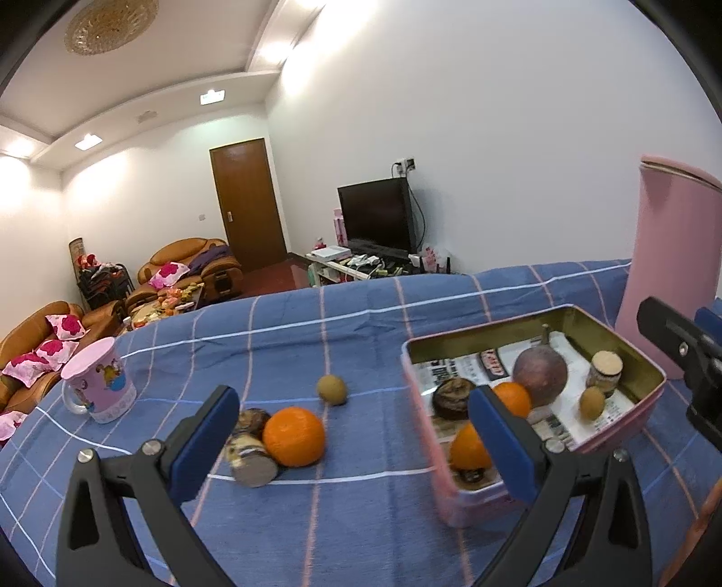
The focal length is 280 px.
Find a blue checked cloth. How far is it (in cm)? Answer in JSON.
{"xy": [354, 520], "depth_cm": 13.4}
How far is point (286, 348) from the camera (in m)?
0.296
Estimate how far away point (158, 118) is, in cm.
250.4
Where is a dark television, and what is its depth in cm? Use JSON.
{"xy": [377, 208], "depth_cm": 167.1}
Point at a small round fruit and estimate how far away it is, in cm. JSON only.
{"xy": [332, 390], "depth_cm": 23.5}
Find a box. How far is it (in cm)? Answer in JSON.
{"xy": [460, 506], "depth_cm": 10.3}
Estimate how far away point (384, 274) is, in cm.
152.1
